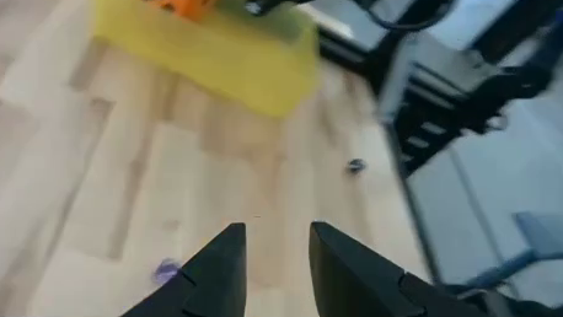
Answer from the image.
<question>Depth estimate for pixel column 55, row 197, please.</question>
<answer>~10.8 inches</answer>
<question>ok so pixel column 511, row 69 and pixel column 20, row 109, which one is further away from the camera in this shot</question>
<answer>pixel column 511, row 69</answer>
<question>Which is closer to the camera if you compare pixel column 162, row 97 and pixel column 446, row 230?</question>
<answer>pixel column 162, row 97</answer>
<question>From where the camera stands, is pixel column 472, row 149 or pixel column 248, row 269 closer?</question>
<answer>pixel column 248, row 269</answer>
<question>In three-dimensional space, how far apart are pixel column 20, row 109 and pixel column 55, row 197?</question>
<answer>~3.4 inches</answer>
